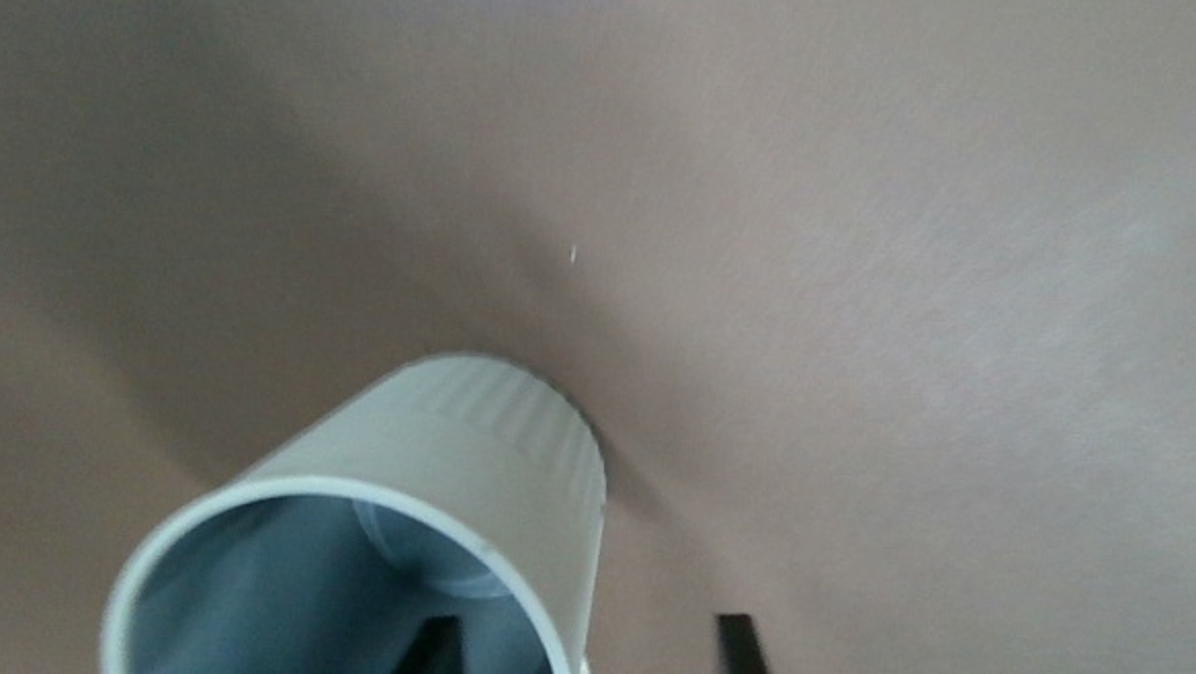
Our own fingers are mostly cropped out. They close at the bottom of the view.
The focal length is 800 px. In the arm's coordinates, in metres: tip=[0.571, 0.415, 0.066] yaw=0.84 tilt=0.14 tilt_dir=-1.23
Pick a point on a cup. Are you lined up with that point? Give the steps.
Cup: pixel (422, 504)
Going straight down, the gripper lands at: (589, 650)
Gap right in the image ~ -0.025 m
Gap up in the image ~ 0.042 m
Image right, in the arm's axes = (cos(yaw), sin(yaw)) = (cos(0.84), sin(0.84)) = (0.667, 0.745)
Image up, in the arm's axes = (-sin(yaw), cos(yaw)) = (-0.745, 0.667)
Move = gap right * image right + gap up * image up = -0.025 * (0.667, 0.745) + 0.042 * (-0.745, 0.667) = (-0.048, 0.009) m
New position = tip + move = (0.571, 0.415) + (-0.048, 0.009) = (0.523, 0.424) m
Length of the move = sqrt((-0.048)**2 + 0.009**2) = 0.049 m
Lined up (within 0.02 m)? 0.049 >= 0.02, so no
